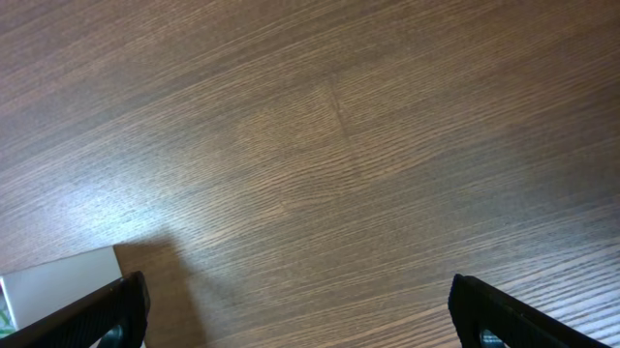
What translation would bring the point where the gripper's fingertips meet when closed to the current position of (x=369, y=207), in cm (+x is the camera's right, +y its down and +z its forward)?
(5.5, -0.4, 18.4)

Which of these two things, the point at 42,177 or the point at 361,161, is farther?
the point at 42,177

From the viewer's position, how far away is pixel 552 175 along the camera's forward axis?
26.2 cm

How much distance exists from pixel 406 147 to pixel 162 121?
232 millimetres

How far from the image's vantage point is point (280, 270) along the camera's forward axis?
28.6cm

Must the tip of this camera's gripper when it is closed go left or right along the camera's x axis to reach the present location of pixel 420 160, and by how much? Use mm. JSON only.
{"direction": "right", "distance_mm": 100}

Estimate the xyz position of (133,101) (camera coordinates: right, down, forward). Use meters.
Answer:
(-0.173, -0.071, 0.310)

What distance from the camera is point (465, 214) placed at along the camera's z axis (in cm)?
26.9

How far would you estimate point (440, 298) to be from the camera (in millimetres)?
269

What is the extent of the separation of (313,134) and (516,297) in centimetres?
22.2

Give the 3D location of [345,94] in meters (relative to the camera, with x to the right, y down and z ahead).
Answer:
(0.035, -0.072, 0.286)

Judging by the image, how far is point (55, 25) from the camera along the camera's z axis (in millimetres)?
323

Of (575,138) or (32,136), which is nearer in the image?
(575,138)

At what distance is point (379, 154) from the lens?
280 millimetres

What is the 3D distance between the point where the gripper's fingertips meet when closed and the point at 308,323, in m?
0.211

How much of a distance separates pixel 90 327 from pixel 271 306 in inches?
9.24

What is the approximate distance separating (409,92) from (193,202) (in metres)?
0.223

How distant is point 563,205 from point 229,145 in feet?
0.968

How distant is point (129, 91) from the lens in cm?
31.1

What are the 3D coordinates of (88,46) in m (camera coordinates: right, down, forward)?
(-0.223, -0.129, 0.318)

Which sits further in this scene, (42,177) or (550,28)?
(42,177)

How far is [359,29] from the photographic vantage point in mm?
287

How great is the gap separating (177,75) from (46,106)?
14.6 cm

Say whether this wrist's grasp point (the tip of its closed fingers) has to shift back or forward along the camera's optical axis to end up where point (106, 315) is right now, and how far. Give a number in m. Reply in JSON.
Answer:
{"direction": "back", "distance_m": 0.022}

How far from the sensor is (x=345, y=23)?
289 millimetres
